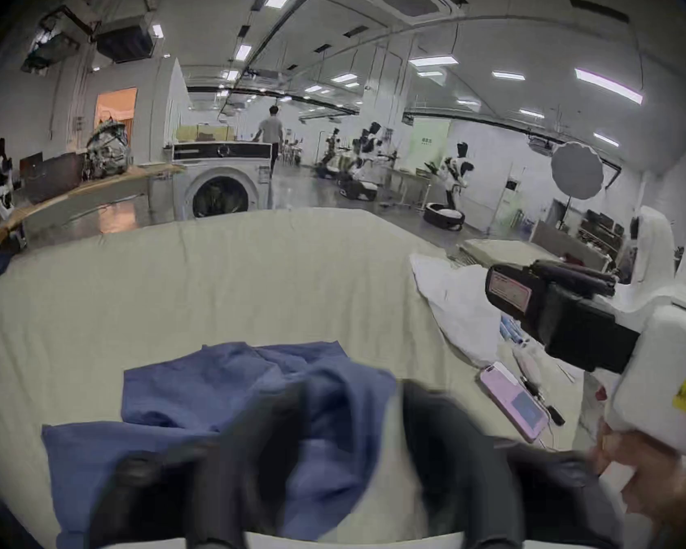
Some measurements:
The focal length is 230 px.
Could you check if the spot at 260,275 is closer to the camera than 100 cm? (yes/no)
Yes

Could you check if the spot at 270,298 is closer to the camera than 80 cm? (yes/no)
Yes

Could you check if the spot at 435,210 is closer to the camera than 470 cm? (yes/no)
Yes

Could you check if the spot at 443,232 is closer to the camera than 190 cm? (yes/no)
No

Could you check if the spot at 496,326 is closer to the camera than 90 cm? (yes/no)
Yes

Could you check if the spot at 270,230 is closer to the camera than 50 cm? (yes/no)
No

